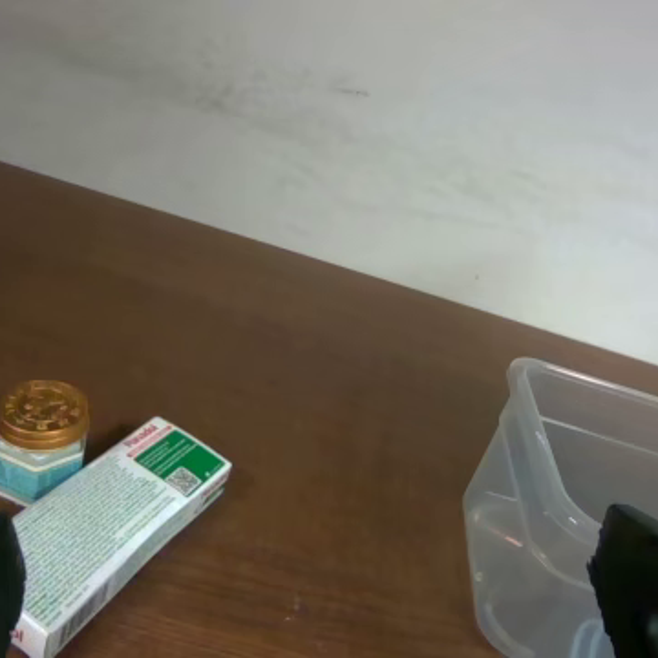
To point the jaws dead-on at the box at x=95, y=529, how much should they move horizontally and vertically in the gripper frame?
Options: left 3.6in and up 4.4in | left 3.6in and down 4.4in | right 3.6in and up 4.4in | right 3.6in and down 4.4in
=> left 3.6in and down 4.4in
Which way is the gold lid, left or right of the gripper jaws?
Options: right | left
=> left
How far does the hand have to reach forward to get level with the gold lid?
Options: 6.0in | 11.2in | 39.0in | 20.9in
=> 6.0in
